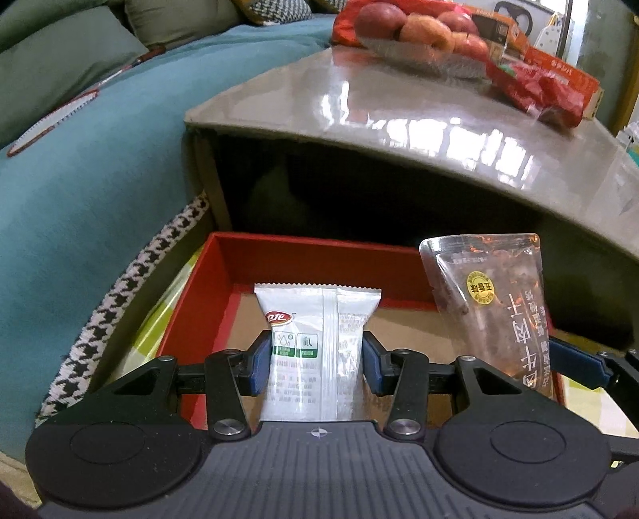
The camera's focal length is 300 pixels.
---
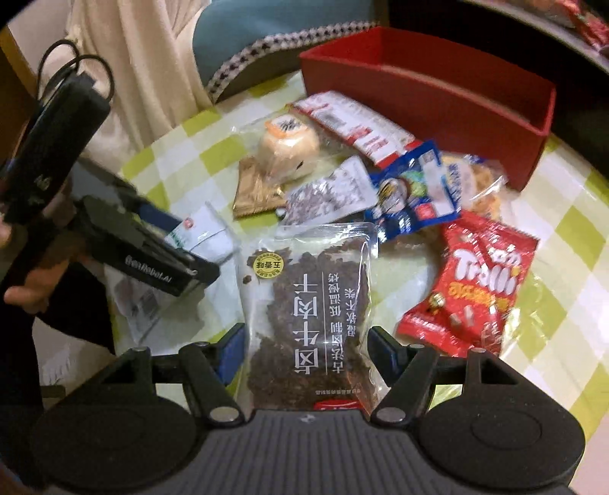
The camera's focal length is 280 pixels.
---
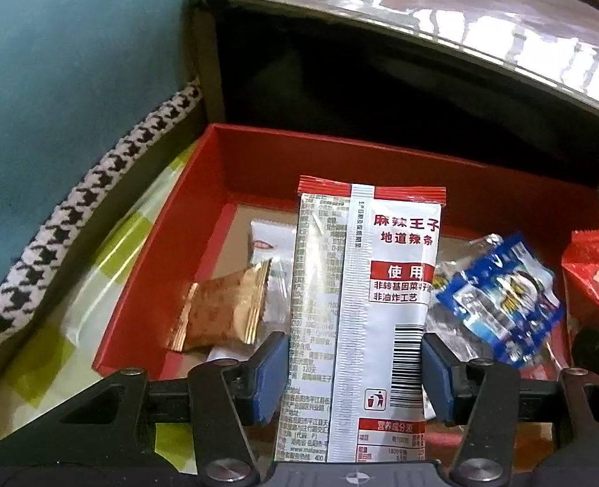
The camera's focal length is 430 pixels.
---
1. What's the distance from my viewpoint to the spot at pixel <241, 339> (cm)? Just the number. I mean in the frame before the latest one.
12.0
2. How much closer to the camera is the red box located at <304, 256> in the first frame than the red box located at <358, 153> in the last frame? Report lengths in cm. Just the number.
3.6
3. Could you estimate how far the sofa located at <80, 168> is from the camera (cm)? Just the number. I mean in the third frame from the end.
17.4
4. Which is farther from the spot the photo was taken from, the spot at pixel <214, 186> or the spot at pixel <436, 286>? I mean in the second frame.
spot at pixel <214, 186>
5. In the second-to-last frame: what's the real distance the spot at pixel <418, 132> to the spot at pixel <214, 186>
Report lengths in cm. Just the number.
21.7
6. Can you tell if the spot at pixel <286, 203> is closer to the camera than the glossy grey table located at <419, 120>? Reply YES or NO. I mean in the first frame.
NO
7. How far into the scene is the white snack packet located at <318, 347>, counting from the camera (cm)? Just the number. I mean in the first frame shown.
13.1
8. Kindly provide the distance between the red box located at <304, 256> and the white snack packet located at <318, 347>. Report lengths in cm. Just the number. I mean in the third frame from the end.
11.7
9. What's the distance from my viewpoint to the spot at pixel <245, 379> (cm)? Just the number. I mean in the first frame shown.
9.5
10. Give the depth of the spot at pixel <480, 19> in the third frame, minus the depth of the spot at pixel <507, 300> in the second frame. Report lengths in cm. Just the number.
9.5
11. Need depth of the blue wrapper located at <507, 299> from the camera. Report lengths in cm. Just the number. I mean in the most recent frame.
23.4
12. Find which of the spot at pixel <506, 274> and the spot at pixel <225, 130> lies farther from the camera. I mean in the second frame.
spot at pixel <225, 130>
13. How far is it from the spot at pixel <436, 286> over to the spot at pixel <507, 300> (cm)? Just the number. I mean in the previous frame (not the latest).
5.3
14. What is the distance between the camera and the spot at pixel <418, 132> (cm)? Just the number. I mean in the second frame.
24.4
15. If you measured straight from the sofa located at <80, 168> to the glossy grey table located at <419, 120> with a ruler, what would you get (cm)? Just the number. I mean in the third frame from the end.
28.3
